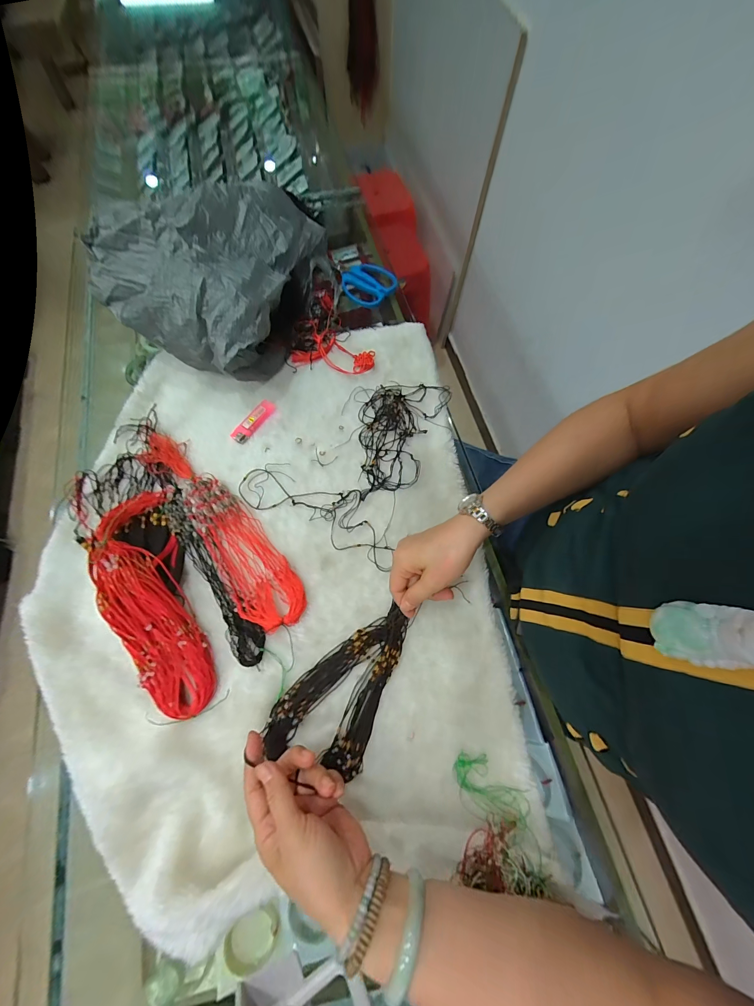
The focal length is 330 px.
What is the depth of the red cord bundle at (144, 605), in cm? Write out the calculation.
Opposite edges: (119, 503), (183, 720)
Actual size ~ 26.7 cm
Size in the image = sqrt((183 - 119)**2 + (720 - 503)**2) = 226 px
Depth = focal length * actual size / size in the image = 330 * 26.7 / 226 = 39.0 cm
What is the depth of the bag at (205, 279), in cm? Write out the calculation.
Opposite edges: (89, 267), (328, 267)
Actual size ~ 37.0 cm
Size in the image = 328 - 89 = 239 px
Depth = focal length * actual size / size in the image = 330 * 37.0 / 239 = 51.1 cm
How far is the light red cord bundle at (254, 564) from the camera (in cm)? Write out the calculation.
Opposite edges: (197, 475), (275, 631)
Actual size ~ 22.6 cm
Size in the image = sqrt((275 - 197)**2 + (631 - 475)**2) = 174 px
Depth = focal length * actual size / size in the image = 330 * 22.6 / 174 = 42.9 cm
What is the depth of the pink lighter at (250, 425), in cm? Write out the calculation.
Opposite edges: (271, 402), (234, 441)
Actual size ~ 8.1 cm
Size in the image = sqrt((271 - 234)**2 + (441 - 402)**2) = 54 px
Depth = focal length * actual size / size in the image = 330 * 8.1 / 54 = 49.5 cm
